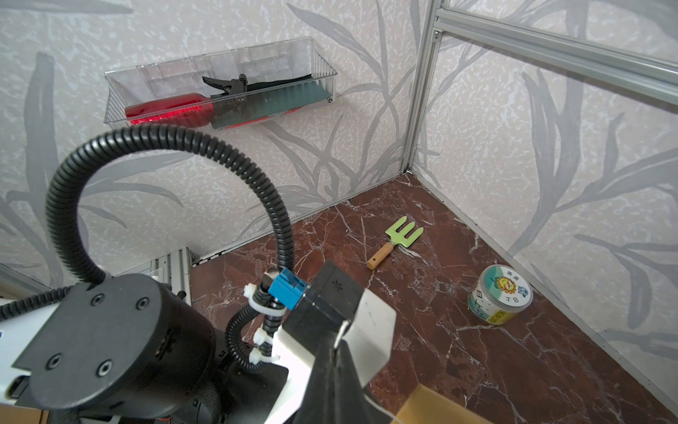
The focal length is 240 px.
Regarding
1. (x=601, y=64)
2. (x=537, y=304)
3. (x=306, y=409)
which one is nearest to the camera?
(x=306, y=409)

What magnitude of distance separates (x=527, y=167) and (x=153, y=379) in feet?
2.13

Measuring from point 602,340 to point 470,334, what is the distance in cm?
26.1

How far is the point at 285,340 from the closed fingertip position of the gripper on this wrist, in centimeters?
3.1

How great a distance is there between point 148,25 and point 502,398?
81.3cm

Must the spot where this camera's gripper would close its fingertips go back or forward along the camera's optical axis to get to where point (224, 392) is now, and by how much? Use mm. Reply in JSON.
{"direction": "forward", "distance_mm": 61}

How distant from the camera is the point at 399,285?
1.809 ft

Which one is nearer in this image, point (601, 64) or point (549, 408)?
point (601, 64)

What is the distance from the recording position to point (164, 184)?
1.734ft

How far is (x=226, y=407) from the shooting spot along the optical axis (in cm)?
15.2

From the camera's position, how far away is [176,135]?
106mm

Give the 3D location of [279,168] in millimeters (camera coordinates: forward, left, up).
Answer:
(634, 137, 112)

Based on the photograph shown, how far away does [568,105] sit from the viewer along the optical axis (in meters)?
0.41

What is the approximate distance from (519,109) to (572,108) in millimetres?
85

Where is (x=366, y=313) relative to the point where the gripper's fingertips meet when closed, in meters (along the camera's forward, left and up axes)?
(0.016, -0.016, 0.007)

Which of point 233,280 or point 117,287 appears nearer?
point 117,287

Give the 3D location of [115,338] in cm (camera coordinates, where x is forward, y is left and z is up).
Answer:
(11.2, 10.2, -5.5)

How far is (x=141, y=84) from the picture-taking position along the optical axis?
0.40m

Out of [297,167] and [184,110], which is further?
[297,167]

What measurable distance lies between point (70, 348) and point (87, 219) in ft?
1.83

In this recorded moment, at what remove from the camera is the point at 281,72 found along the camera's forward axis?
1.585ft

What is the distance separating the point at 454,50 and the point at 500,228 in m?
0.42

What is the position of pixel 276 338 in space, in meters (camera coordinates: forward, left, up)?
(0.115, 0.026, -0.056)

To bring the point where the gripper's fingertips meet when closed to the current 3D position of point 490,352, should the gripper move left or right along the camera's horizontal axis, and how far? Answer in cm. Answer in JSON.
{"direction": "right", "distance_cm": 30.5}

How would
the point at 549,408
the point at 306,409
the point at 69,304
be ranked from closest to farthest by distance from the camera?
1. the point at 306,409
2. the point at 69,304
3. the point at 549,408

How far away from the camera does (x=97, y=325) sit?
0.12 m

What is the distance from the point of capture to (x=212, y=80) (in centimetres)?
41.5
